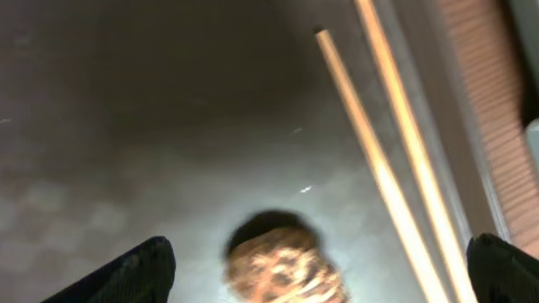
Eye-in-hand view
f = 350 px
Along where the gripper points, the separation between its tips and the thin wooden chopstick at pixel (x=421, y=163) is 8 cm.
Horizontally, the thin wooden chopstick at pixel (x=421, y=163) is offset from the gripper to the right.
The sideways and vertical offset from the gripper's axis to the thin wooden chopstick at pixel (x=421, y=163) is 5 cm to the right and 2 cm down.
